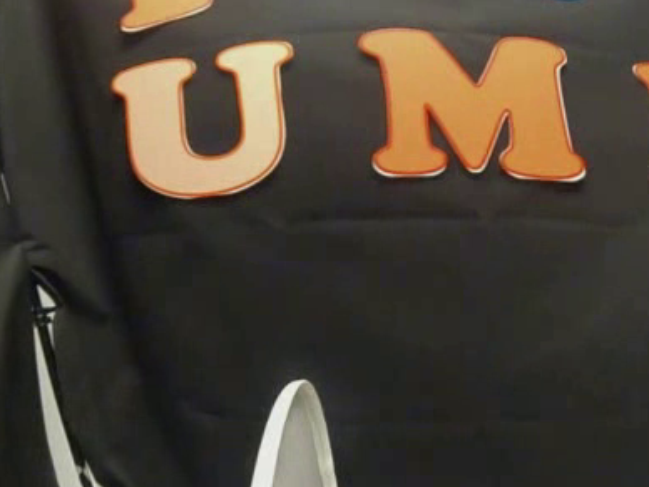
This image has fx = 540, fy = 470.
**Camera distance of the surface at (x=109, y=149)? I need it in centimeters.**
113.6 centimeters

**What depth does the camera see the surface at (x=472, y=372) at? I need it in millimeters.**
1074 millimeters

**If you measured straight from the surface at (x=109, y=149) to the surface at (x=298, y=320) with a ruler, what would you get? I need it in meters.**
0.609 meters

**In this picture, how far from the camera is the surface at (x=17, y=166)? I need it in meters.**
1.044 meters

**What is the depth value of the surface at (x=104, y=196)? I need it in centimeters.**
117.0 centimeters

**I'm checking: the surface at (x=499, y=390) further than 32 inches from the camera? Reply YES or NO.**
YES

